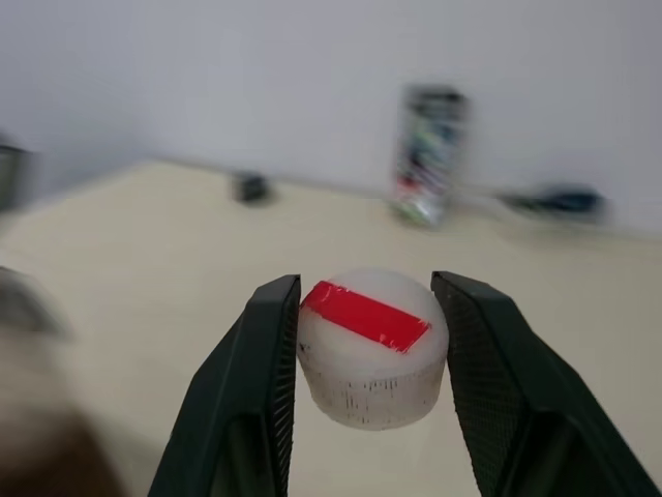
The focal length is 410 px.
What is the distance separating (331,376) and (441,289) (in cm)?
3.4

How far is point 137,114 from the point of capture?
2.734 ft

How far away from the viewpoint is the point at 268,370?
0.063 meters

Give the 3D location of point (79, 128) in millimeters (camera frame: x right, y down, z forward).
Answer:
(-552, -267, 904)

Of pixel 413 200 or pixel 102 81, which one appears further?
pixel 102 81

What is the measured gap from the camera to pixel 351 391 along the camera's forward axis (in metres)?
0.081

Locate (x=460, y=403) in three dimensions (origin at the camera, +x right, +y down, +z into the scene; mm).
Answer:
(27, 31, 82)

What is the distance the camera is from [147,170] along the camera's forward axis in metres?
0.859

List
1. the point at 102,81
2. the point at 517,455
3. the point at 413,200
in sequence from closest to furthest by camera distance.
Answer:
the point at 517,455, the point at 413,200, the point at 102,81

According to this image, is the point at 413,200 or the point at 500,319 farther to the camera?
the point at 413,200

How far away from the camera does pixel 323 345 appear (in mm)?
83

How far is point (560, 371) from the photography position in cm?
6.3

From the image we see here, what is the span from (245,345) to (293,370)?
12mm

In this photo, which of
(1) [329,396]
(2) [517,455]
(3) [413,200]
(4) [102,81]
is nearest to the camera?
(2) [517,455]

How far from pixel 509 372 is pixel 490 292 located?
22mm

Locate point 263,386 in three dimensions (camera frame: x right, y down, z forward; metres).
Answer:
(-0.009, 0.021, 0.061)

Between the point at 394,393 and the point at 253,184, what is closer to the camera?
the point at 394,393

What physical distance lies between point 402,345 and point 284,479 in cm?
3.2

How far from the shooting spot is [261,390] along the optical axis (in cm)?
6.0

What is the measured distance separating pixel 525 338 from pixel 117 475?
32.2 cm

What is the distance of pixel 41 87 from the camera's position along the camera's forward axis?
884mm

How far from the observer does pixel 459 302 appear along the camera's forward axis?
0.084m
